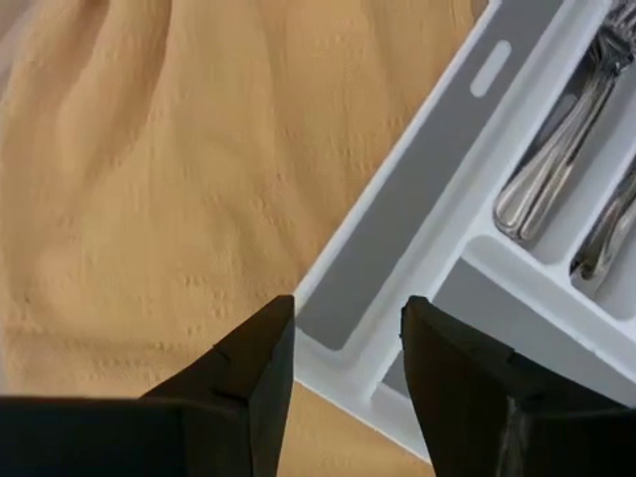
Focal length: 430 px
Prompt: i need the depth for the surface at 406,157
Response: The camera is 27 cm from the surface at 406,157.

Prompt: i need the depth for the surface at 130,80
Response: The camera is 22 cm from the surface at 130,80.

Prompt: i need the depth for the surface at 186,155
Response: The camera is 23 cm from the surface at 186,155.

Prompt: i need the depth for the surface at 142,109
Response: The camera is 23 cm from the surface at 142,109.

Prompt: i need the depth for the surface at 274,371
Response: The camera is 8 cm from the surface at 274,371.

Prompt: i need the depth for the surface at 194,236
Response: The camera is 25 cm from the surface at 194,236.

